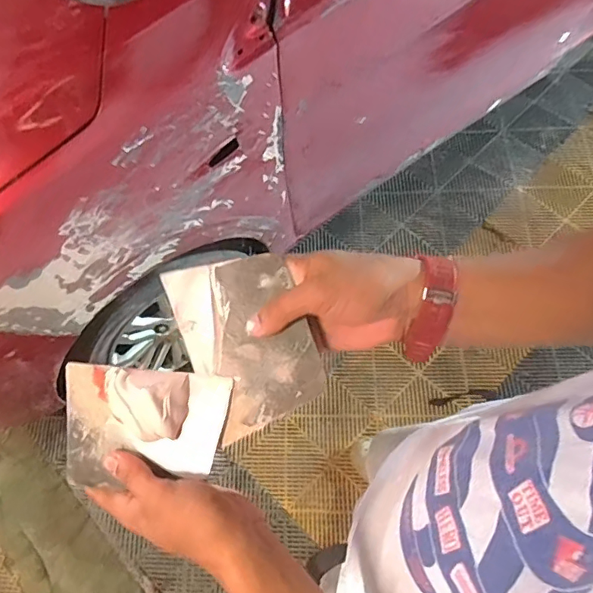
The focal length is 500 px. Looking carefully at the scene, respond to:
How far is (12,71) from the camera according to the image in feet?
2.573

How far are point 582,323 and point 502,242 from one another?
5.000 ft

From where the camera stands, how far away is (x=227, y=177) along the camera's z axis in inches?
40.08

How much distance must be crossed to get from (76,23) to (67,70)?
84 millimetres

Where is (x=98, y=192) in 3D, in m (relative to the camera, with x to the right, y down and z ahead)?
(-0.347, -0.177, 0.857)

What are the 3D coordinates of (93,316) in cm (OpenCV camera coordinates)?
(-41.9, 4.2, 99.2)

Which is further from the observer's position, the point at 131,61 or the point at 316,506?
the point at 316,506

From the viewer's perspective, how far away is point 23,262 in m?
0.849

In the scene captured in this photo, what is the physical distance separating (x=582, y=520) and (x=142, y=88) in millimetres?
814

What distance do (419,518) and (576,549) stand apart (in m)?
0.150

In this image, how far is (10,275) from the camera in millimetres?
847

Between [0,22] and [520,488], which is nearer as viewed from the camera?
[520,488]

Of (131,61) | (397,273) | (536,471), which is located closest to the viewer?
(536,471)

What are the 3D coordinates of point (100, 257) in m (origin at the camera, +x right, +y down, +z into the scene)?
(-0.369, -0.070, 0.914)

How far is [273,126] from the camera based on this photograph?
3.337 feet

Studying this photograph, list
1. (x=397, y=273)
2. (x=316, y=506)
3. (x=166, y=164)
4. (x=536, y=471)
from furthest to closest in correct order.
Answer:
(x=316, y=506) → (x=166, y=164) → (x=397, y=273) → (x=536, y=471)

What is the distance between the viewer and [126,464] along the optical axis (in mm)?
371

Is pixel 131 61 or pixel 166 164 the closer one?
pixel 131 61

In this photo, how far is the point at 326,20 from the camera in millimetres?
963

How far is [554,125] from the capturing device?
6.516 ft

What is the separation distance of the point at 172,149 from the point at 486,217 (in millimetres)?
1326

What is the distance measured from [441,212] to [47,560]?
171.1 cm

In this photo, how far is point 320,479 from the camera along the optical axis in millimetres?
1436
